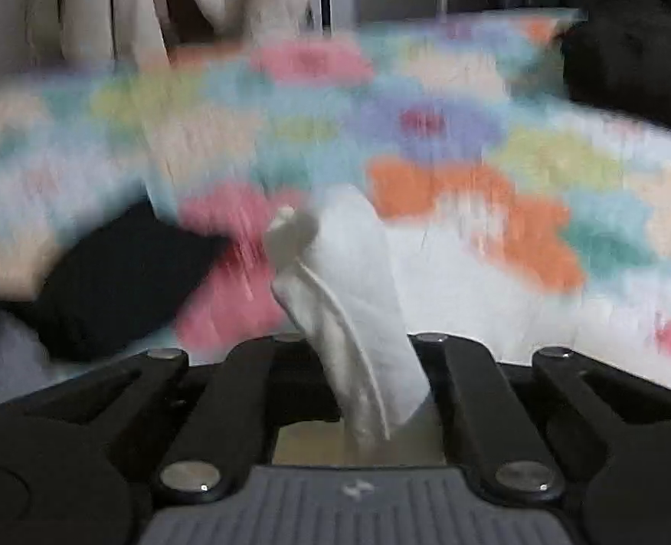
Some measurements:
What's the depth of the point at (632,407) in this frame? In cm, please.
7.9 cm
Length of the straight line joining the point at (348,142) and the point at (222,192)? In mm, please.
130 mm
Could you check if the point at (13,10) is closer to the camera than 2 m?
yes
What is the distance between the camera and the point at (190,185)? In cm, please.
47.1 cm
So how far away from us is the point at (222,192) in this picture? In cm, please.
46.0 cm
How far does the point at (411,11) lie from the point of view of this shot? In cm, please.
131.0 cm
